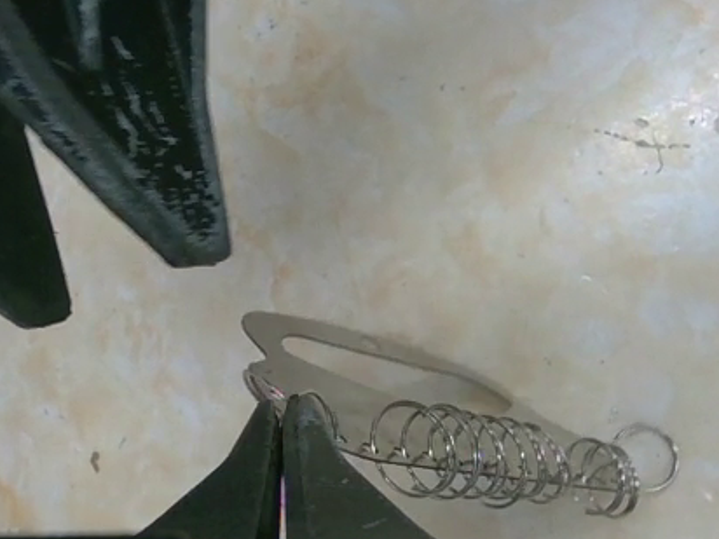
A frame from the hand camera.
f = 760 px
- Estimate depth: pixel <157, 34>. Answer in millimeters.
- 116 mm
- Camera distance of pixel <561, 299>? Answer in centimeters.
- 28.6 cm
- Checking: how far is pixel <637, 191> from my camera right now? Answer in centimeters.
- 28.0 cm
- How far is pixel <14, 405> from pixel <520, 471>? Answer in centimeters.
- 27.8 cm
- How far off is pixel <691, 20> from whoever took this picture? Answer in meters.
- 0.280 m
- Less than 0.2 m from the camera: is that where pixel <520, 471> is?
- Nope
